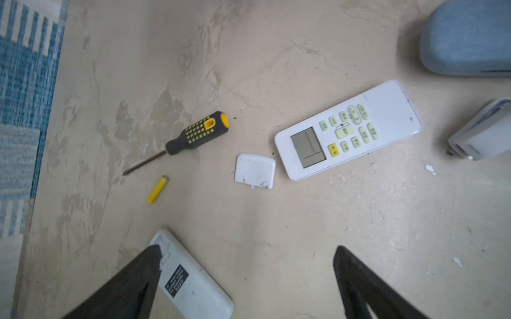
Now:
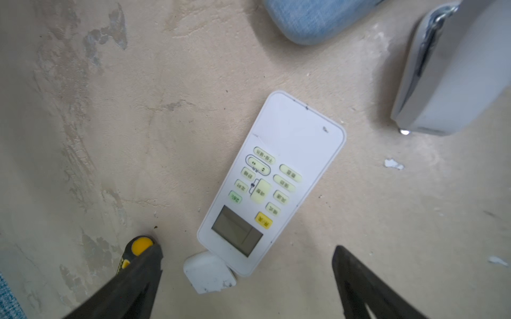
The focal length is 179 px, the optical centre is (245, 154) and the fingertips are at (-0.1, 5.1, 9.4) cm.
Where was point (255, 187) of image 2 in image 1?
[343, 127]
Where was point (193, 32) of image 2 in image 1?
[357, 19]
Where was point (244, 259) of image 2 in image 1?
[300, 169]
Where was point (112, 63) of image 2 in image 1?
out of view
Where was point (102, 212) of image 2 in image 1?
[197, 84]
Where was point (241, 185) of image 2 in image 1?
[334, 120]
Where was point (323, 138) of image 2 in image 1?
[406, 123]
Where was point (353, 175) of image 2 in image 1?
[401, 162]
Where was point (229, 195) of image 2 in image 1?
[319, 122]
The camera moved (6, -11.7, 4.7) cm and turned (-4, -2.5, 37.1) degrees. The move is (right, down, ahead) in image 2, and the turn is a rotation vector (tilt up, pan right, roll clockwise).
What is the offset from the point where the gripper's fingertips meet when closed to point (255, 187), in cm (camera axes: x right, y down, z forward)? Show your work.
Match in image 1: (343, 127)
Lens distortion: small
Without the rotation = (343, 127) rotated by (4, 2.5, -37.1) degrees = (313, 55)
Disparity in y = 55 - 187 = -132 px
Pixels from centre = 55 - 154 = -99 px
Depth = (focal length * move down - pixels from centre * move ahead) / disparity = (179 * (-11.7) - (-99) * 4.7) / (-132) = (-2094.3 - (-465.3)) / (-132) = -1629 / (-132) = 12.3 cm
Right of the camera ≈ 0.7 cm
Down from the camera ≈ 2.1 cm
From the fingertips = (right, down, depth) - fingertips = (0.7, 2.1, 12.3) - (-0.1, 5.1, 9.4) = (0.8, -3.0, 2.9) cm
Between the fingers? no
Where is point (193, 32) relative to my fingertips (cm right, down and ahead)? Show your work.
Match in image 1: (357, 19)
Lens distortion: small
Without the rotation = (357, 19) rotated by (4, 2.5, -37.1) degrees = (257, -51)
Disparity in y = -51 - 32 = -83 px
Pixels from centre = -51 - 154 = -205 px
Depth = (focal length * move down - pixels from centre * move ahead) / disparity = (179 * (-11.7) - (-205) * 4.7) / (-83) = (-2094.3 - (-963.5)) / (-83) = -1130.8 / (-83) = 13.6 cm
Right of the camera ≈ -4.0 cm
Down from the camera ≈ -8.6 cm
From the fingertips = (right, down, depth) - fingertips = (-4.0, -8.6, 13.6) - (-0.1, 5.1, 9.4) = (-3.9, -13.7, 4.2) cm
Between the fingers? no
